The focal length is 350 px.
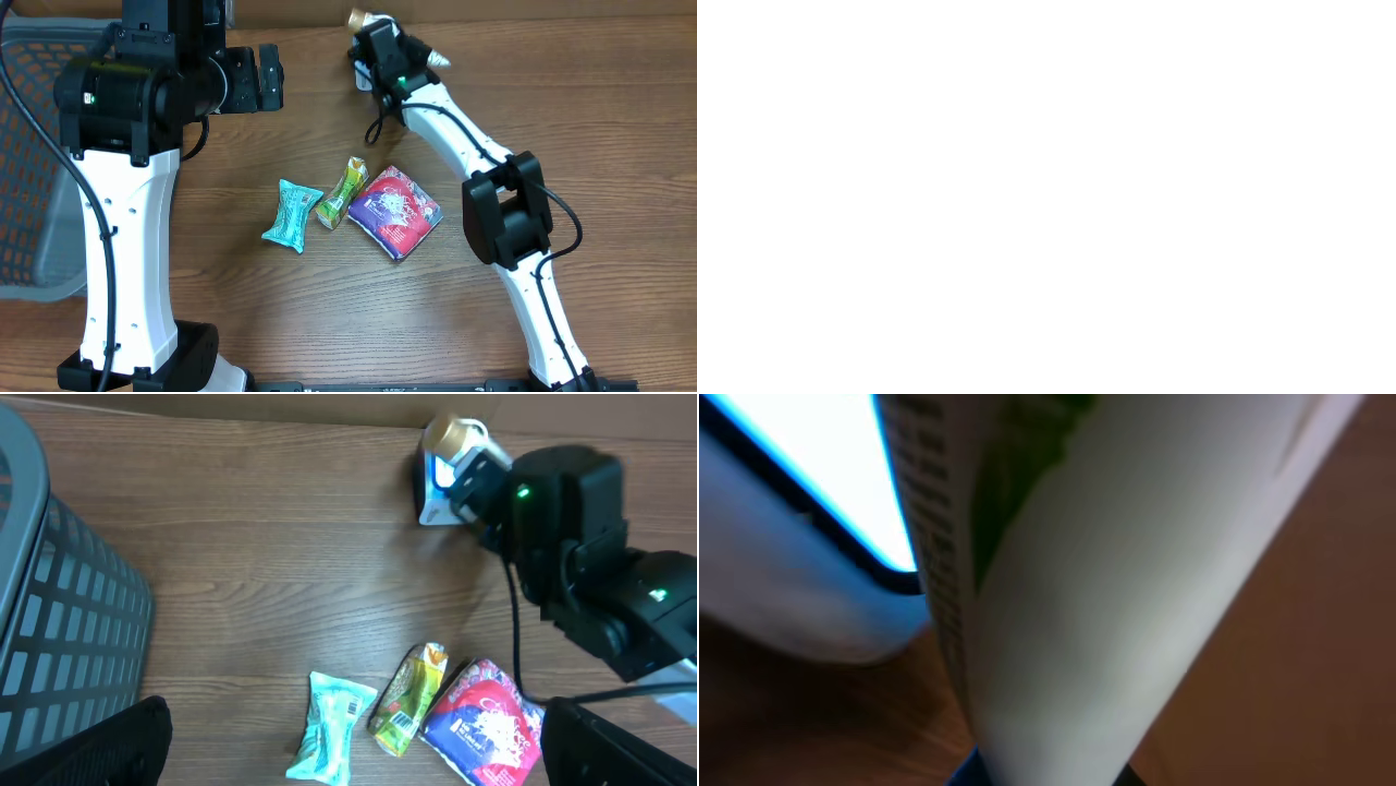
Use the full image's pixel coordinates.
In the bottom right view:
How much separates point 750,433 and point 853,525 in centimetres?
2.4

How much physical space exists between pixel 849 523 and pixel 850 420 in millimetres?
22

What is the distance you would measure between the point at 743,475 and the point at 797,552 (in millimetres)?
20

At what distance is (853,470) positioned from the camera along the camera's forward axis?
77 millimetres

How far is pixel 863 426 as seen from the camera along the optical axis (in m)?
0.076

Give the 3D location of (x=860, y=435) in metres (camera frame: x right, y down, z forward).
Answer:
(-0.040, -0.033, 0.076)

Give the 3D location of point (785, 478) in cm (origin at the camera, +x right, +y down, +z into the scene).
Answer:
(-5.3, -2.2, 7.1)

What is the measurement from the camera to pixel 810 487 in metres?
0.074

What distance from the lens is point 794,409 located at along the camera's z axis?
2.69 inches

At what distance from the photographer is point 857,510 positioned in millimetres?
80

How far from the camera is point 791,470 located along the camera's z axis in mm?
71

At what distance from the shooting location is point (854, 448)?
7.6 cm

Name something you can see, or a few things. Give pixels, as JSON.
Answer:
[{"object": "packet", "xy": [1113, 557]}]

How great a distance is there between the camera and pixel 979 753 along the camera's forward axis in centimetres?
6.8
